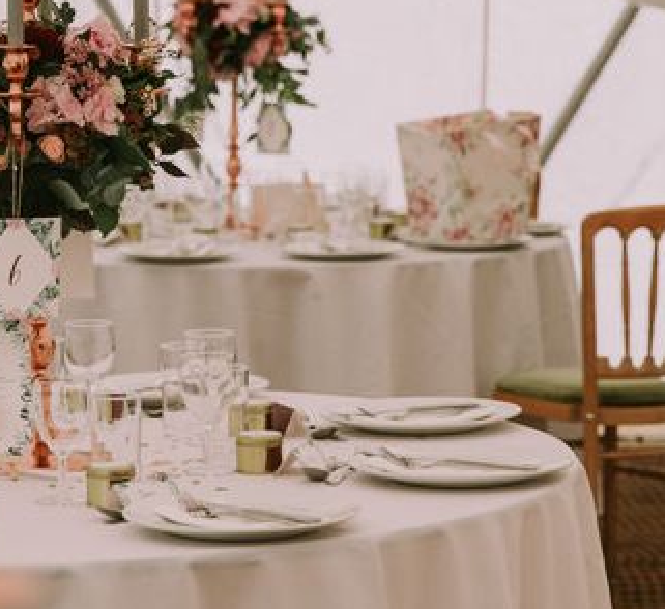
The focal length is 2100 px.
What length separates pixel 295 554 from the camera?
2.25 metres

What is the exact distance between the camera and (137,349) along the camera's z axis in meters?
5.22

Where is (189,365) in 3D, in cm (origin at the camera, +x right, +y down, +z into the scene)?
(-18, 7, 258)

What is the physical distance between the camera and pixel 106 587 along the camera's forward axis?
7.06ft

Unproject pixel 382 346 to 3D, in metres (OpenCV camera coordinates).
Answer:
(0.12, 0.11, 5.30)

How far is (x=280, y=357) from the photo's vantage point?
5.34 metres

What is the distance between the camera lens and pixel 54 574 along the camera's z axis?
2.12 m

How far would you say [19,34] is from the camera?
255 centimetres

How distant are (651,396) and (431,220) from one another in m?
0.76

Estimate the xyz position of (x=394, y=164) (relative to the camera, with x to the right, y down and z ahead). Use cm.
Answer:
(29, -66, 985)

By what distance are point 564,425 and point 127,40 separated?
161 inches

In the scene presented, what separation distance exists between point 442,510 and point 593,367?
286 centimetres

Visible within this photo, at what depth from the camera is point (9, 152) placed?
271cm

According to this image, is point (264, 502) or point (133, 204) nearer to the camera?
point (264, 502)

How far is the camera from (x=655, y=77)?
9467 millimetres

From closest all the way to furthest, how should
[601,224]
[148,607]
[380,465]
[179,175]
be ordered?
[148,607] < [380,465] < [179,175] < [601,224]

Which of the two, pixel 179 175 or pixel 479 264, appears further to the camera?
pixel 479 264

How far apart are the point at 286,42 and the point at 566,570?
3379mm

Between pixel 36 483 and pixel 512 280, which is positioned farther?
pixel 512 280

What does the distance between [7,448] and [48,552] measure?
0.52 m

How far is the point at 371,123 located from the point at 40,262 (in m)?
7.04

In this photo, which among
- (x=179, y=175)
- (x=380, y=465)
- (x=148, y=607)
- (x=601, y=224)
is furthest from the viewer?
(x=601, y=224)

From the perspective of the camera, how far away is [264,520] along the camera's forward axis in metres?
2.29
